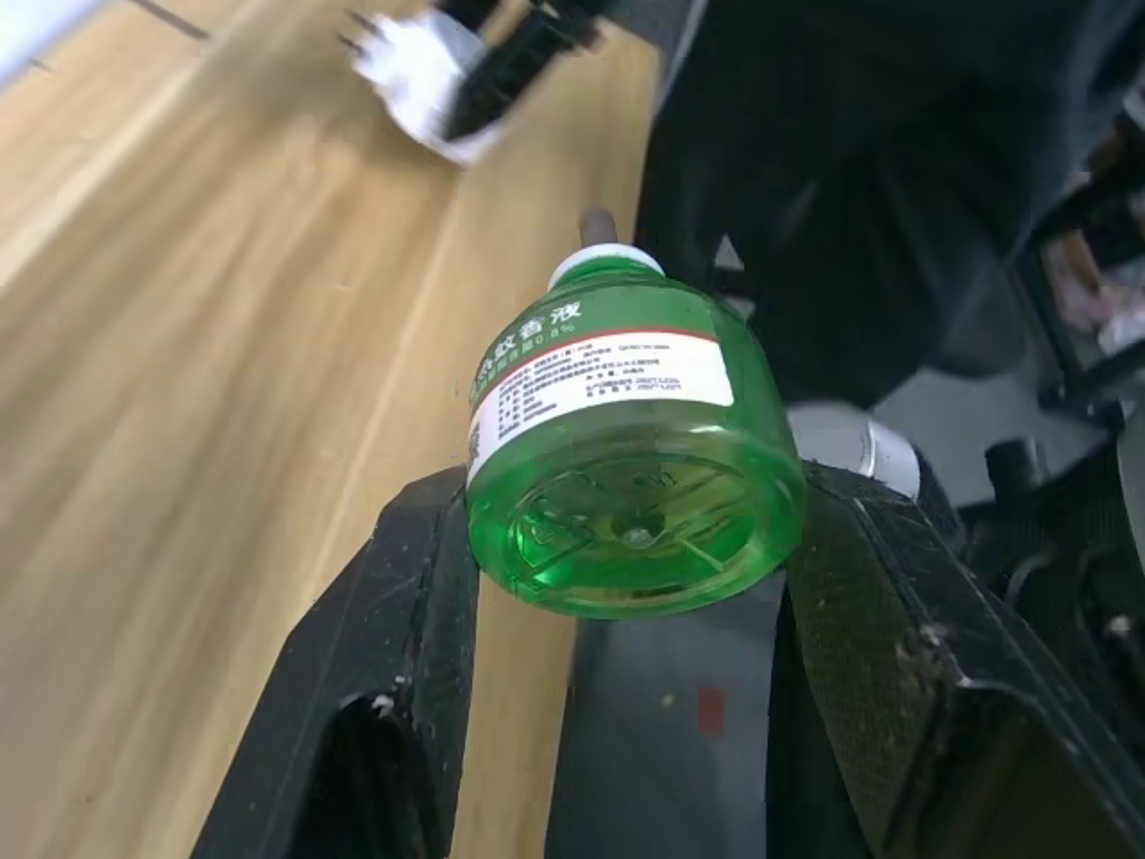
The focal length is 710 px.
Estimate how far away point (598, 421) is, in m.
0.077
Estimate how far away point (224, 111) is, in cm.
35.4
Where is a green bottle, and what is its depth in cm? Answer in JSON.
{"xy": [637, 478], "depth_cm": 8.1}
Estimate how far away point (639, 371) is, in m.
0.080
